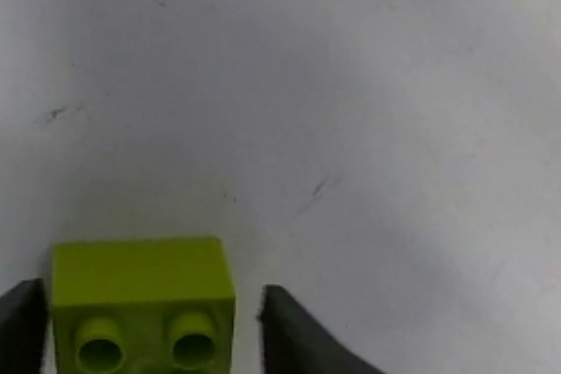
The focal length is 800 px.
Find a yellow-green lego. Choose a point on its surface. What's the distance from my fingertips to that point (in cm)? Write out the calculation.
Where the fingertips would meet: at (148, 297), depth ≈ 14.9 cm
Yellow-green lego: at (145, 309), depth ≈ 13.4 cm
Forward = object depth - fingertip depth = 13.4 - 14.9 = -1.5 cm
Right of the fingertips ≈ 0.0 cm
Down from the fingertips ≈ 0.0 cm
Straight-line distance = √(forward² + right² + down²) = √((-1.5)² + 0.0² + 0.0²) = 1.5 cm
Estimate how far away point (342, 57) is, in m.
0.14
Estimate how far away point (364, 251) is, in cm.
15.6
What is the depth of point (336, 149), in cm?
14.4
